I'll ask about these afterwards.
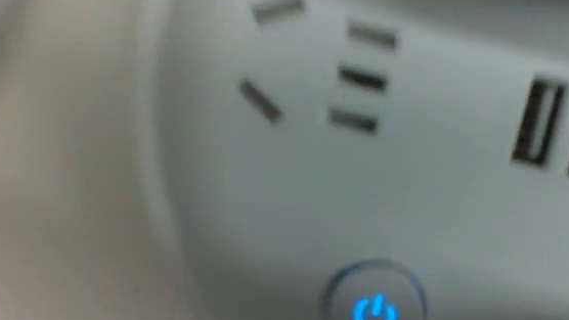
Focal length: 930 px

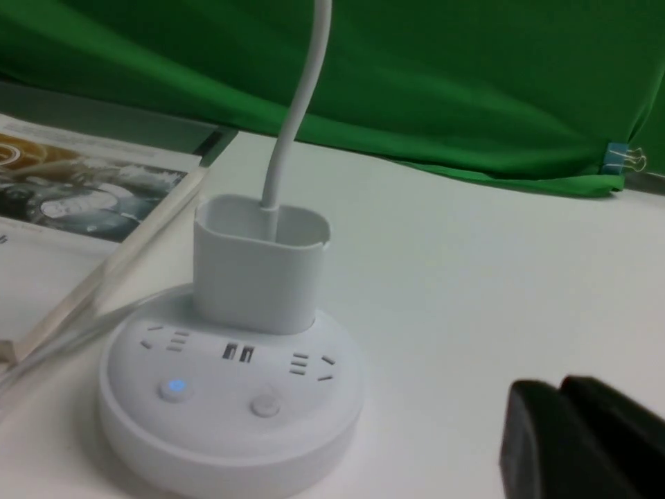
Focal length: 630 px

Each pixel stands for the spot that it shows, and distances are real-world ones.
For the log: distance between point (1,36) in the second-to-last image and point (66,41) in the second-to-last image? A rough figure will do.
12 mm

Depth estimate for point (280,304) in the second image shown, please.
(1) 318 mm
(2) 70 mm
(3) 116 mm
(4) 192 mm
1

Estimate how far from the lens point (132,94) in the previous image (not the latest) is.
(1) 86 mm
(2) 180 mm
2

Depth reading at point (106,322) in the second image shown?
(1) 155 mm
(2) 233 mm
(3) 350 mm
3

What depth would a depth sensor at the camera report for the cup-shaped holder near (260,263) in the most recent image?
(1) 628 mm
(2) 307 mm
2

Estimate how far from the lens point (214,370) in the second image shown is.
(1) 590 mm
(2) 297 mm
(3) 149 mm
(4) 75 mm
2

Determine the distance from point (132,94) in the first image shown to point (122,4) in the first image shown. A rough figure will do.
17 mm

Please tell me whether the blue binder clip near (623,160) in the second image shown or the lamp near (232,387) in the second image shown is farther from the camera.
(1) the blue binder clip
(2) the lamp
1

